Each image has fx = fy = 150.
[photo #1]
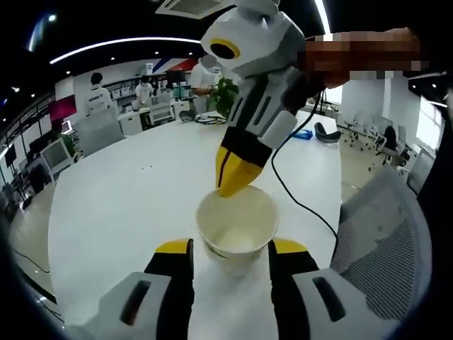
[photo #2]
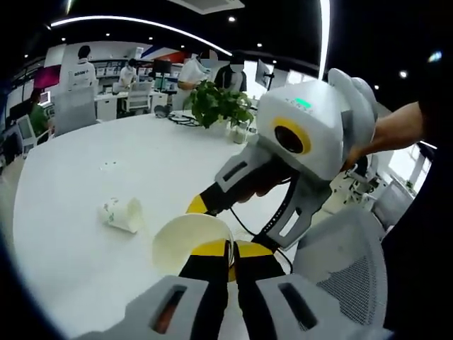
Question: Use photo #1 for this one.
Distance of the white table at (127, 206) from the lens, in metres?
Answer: 0.33

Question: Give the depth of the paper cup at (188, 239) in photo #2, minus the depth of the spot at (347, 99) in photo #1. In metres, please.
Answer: -3.16

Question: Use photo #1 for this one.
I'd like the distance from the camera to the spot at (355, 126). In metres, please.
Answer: 3.27

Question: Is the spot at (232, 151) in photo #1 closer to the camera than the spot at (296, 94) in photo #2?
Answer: no

